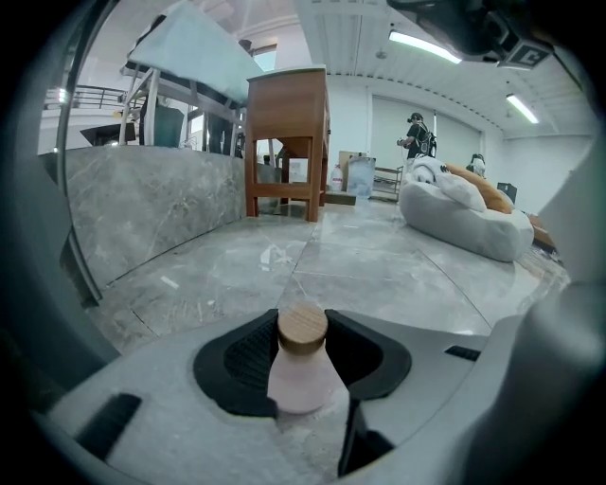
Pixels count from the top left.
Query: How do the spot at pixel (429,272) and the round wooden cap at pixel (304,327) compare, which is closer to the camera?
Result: The round wooden cap at pixel (304,327).
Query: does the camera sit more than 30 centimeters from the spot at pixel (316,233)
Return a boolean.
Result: True
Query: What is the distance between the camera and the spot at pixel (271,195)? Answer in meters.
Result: 0.690 meters.
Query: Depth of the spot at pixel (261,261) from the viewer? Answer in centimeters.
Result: 33.3 centimeters.
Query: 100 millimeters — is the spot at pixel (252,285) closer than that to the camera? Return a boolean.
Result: False
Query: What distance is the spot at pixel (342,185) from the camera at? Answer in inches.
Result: 113.7 inches.
